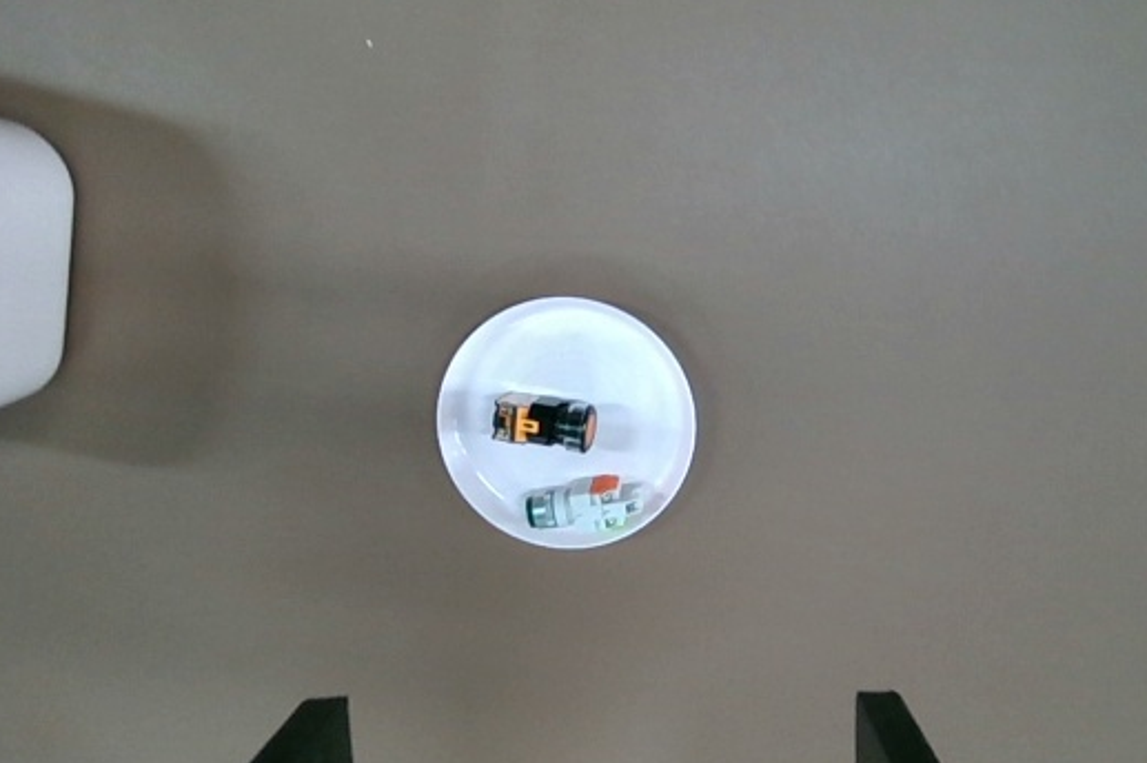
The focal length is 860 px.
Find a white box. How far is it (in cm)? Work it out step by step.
Position in the image: (5, 182)
Opposite edges: (8, 123), (8, 402)
Apparent size = 402 − 123 = 279 px
Real size ≈ 18.3 cm
Depth = focal length × real size / apparent size = 860 × 18.3 / 279 = 56.4 cm
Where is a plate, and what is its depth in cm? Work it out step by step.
Position in the image: (569, 349)
Opposite edges: (438, 423), (695, 423)
Apparent size = 695 − 438 = 257 px
Real size ≈ 18.4 cm
Depth = focal length × real size / apparent size = 860 × 18.4 / 257 = 61.6 cm
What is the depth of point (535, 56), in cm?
57.4
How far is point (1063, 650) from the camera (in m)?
0.65
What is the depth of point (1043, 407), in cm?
61.3
